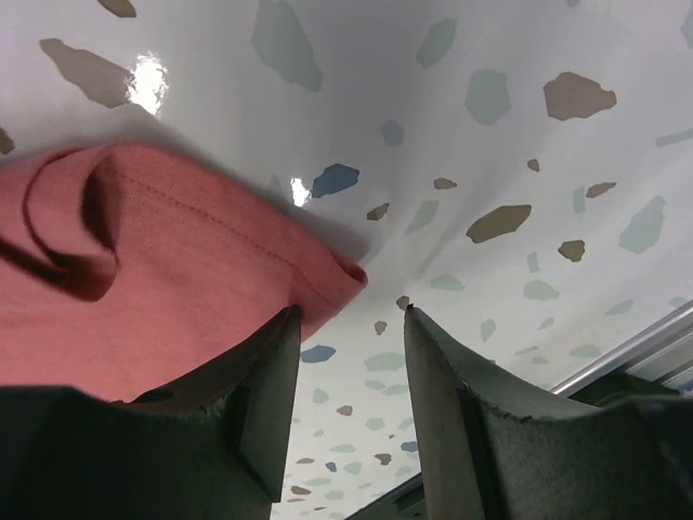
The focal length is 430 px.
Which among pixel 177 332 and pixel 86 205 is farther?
pixel 177 332

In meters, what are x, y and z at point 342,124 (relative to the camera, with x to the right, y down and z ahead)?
(-0.003, -0.037, 0.111)

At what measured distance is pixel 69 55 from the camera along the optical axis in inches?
3.73

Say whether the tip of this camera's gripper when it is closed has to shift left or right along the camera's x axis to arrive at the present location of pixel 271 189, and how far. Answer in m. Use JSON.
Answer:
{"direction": "left", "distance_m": 0.023}

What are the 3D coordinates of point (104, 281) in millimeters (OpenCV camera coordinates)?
(-78, 4, 131)

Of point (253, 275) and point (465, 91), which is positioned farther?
point (253, 275)

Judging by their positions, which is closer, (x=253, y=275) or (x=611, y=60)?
(x=611, y=60)

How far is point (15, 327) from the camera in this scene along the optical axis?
0.152 m

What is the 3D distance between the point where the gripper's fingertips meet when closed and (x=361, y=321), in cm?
2.0

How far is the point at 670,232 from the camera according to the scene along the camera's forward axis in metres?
0.146

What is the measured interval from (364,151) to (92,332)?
4.82 inches

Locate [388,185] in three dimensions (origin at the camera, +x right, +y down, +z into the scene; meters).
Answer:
(0.010, -0.024, 0.125)

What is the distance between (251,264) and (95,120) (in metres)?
0.058

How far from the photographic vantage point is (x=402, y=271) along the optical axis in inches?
5.93

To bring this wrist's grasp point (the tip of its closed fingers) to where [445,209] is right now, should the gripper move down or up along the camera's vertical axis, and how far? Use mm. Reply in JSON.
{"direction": "up", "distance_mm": 36}

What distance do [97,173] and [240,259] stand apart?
0.046 metres

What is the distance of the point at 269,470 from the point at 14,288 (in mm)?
88

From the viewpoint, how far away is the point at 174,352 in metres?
0.171

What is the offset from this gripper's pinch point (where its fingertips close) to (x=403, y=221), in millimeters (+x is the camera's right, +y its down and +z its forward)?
(17, -32, -15)

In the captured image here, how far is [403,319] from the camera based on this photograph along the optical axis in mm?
170

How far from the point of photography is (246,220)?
0.414ft

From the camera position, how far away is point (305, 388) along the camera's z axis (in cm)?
20.1

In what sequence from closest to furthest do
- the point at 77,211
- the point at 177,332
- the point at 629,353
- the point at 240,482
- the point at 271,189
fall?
1. the point at 240,482
2. the point at 77,211
3. the point at 271,189
4. the point at 177,332
5. the point at 629,353

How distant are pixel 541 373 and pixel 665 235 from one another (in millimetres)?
88

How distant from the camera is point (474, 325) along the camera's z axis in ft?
0.576

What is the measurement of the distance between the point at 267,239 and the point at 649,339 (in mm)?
175

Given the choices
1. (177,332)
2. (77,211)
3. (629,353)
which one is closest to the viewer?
(77,211)
